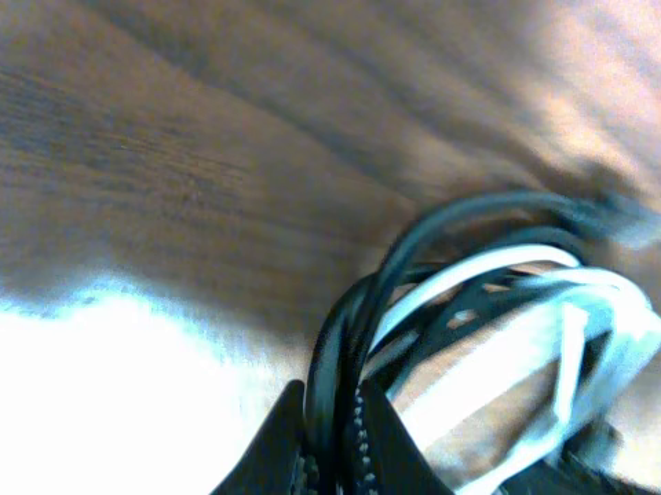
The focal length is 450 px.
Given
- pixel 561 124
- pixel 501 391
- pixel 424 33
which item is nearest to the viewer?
pixel 424 33

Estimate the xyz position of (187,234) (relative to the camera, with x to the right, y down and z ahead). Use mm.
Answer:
(-27, -3, 86)

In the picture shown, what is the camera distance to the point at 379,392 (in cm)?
8.6

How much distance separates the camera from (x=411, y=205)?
10.3 centimetres

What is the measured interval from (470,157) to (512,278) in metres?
0.041

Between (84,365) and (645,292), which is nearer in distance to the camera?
(84,365)

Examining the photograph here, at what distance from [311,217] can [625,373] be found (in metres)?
0.161

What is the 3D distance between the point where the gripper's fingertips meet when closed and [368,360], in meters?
0.021

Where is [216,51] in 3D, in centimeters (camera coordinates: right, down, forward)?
(-1.9, -3.3, 7.4)

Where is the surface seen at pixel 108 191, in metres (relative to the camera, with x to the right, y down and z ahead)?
(-0.038, -0.010, 0.077)

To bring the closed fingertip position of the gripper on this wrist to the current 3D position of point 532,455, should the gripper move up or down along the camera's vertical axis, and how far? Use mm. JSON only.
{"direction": "down", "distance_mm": 45}

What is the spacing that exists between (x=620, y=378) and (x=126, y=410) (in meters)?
0.182

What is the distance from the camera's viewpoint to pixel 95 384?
92 millimetres

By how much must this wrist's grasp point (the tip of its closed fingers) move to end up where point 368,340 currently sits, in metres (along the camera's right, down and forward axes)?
(0.009, -0.012, 0.010)

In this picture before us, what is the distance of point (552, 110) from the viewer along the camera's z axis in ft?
0.351

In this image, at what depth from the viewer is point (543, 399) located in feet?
0.539

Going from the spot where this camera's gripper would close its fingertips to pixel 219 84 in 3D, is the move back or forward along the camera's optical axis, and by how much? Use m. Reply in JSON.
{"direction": "back", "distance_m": 0.019}

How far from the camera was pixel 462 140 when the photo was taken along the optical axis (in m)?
0.101

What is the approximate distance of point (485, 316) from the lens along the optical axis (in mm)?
127

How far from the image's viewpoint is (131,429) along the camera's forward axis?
0.100 m

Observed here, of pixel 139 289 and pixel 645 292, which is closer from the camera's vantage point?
pixel 139 289

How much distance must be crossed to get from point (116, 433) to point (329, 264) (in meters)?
0.061

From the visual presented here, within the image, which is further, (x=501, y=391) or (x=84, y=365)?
(x=501, y=391)

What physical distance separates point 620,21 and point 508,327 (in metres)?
0.085

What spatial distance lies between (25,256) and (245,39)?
0.053m

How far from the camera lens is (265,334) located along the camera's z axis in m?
0.103

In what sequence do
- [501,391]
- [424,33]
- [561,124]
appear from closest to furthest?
[424,33], [561,124], [501,391]
